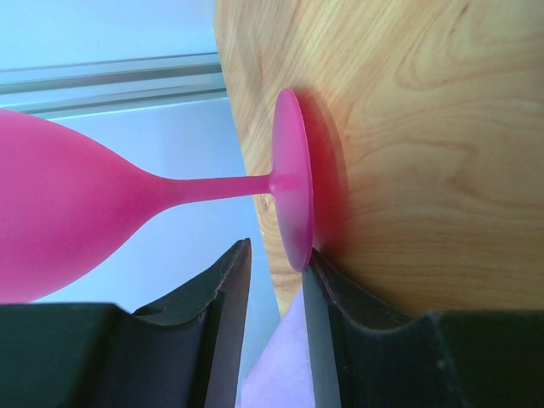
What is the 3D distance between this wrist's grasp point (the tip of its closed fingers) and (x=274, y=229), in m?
0.063

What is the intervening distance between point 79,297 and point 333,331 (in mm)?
268

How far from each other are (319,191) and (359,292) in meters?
0.053

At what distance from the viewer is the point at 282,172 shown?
143mm

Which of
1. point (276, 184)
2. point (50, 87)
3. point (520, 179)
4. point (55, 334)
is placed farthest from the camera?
point (50, 87)

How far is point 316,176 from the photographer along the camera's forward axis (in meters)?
0.132

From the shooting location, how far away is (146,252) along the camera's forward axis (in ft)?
0.936

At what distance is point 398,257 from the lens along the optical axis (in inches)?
3.56

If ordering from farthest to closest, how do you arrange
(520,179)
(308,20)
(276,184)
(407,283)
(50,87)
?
(50,87), (276,184), (308,20), (407,283), (520,179)

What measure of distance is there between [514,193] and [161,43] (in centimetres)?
28.9

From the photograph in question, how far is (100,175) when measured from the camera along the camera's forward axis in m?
0.112

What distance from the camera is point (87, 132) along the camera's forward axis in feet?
0.941

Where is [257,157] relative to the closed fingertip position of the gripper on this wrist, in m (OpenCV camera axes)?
(-0.012, -0.050, 0.066)

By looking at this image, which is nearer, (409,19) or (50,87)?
(409,19)

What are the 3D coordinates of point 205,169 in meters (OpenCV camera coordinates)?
(-0.066, -0.035, 0.307)

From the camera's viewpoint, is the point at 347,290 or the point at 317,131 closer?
the point at 347,290

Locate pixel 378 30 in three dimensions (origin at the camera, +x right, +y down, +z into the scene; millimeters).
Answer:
(24, -42, 78)

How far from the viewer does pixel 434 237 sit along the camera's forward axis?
0.247ft

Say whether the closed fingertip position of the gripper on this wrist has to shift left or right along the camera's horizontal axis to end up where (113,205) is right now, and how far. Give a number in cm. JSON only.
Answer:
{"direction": "left", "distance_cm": 5.5}

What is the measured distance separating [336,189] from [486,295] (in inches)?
2.43

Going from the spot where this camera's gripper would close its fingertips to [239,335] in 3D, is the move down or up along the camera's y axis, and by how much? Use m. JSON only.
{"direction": "down", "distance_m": 0.028}

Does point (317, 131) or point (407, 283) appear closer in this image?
point (407, 283)

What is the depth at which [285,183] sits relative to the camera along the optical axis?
0.469 feet

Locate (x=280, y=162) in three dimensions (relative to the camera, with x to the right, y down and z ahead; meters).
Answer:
(0.002, -0.019, 0.144)

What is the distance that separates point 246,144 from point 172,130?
0.329ft

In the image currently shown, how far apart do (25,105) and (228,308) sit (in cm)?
28.3

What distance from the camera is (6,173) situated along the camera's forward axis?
0.318ft
